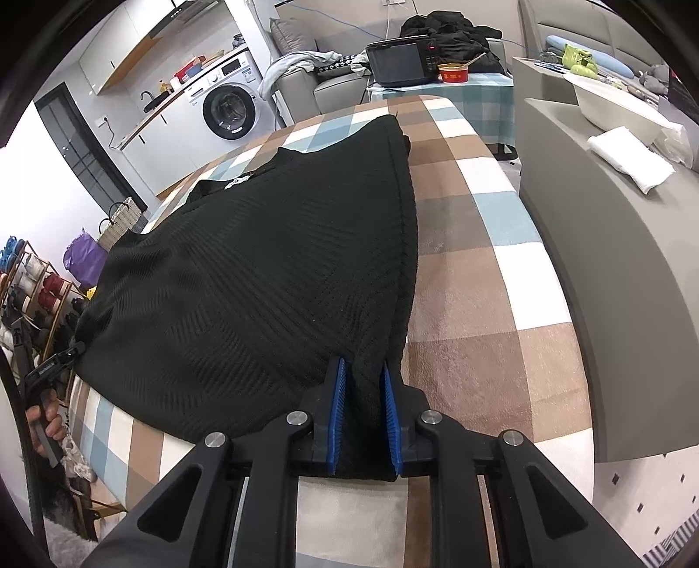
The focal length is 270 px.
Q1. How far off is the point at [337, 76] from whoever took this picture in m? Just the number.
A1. 1.489

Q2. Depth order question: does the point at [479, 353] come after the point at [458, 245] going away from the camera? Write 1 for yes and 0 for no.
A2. 0

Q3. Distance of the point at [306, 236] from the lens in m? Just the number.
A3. 0.218

